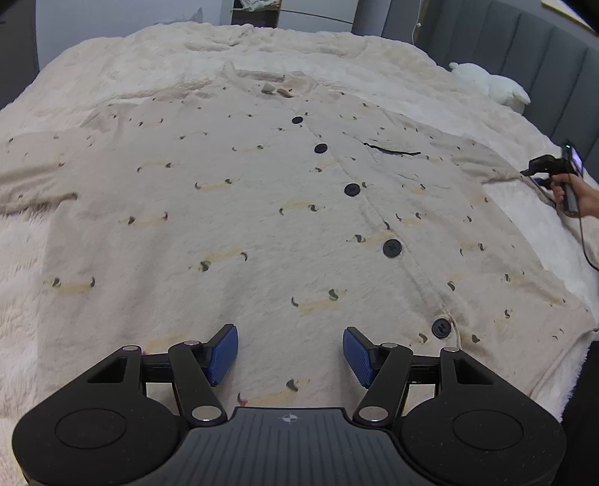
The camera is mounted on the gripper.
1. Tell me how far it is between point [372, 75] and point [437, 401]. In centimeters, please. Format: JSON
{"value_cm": 97.9}
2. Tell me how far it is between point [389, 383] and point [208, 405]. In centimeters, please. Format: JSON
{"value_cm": 5.2}
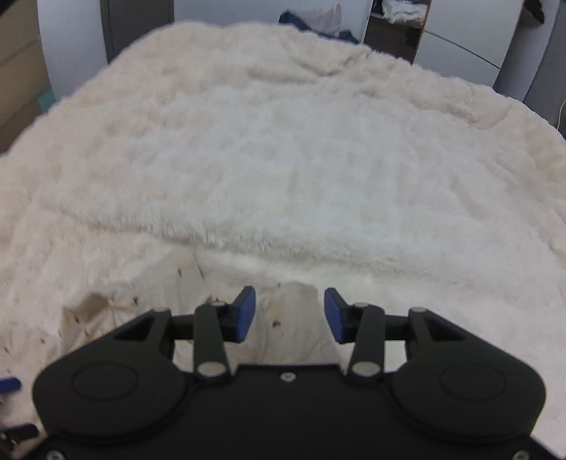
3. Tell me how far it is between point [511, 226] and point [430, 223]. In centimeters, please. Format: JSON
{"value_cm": 21.5}
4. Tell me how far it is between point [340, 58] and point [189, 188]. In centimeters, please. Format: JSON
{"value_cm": 65.0}
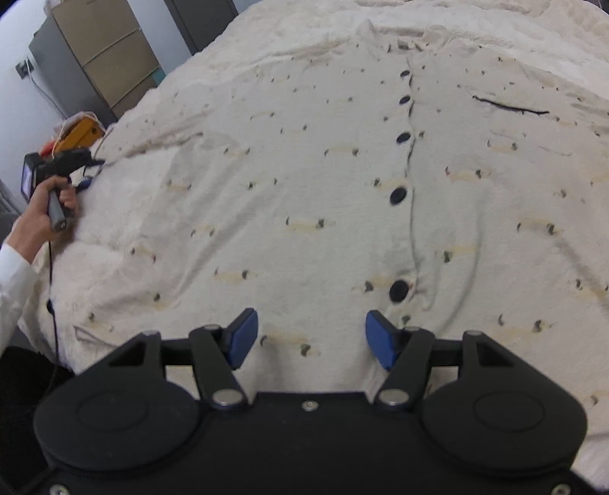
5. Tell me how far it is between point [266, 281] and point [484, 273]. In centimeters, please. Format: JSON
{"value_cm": 15.5}
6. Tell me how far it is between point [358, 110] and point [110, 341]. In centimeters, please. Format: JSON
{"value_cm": 34.7}
